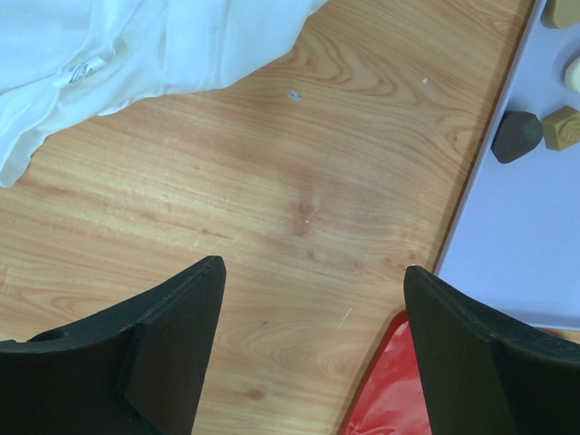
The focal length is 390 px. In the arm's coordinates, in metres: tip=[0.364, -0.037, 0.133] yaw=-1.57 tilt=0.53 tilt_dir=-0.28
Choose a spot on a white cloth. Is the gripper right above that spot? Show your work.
White cloth: at (37, 63)
Spot straight below the gripper: (287, 184)
Gap right in the picture ≈ -0.129 m
Gap up in the picture ≈ 0.074 m
Picture right, in the arm's axes = (cos(yaw), sin(yaw)) = (cos(-1.57), sin(-1.57)) = (0.001, -1.000)
Picture up, in the arm's axes = (-sin(yaw), cos(yaw)) = (1.000, 0.001)
Move = gap right · picture right + gap up · picture up = -0.129 · (0.001, -1.000) + 0.074 · (1.000, 0.001) = (0.074, 0.129) m
Target = tip + move = (0.364, -0.037) + (0.074, 0.129) = (0.438, 0.092) m
Length of the move = √(0.074² + 0.129²) = 0.149 m
Lined up (within 0.02 m)? 0.149 ≥ 0.02, so no
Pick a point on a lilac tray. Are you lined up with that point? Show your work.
Lilac tray: at (568, 248)
Spot straight below the gripper: (287, 184)
Gap right in the picture ≈ 0.227 m
Gap up in the picture ≈ -0.059 m
Picture right, in the arm's axes = (cos(yaw), sin(yaw)) = (cos(-1.57), sin(-1.57)) = (0.001, -1.000)
Picture up, in the arm's axes = (-sin(yaw), cos(yaw)) = (1.000, 0.001)
Move = gap right · picture right + gap up · picture up = 0.227 · (0.001, -1.000) + (-0.059) · (1.000, 0.001) = (-0.059, -0.227) m
Target = tip + move = (0.364, -0.037) + (-0.059, -0.227) = (0.305, -0.264) m
Length of the move = √((-0.059)² + (-0.227)²) = 0.235 m
Lined up (within 0.02 m)? 0.235 ≥ 0.02, so no
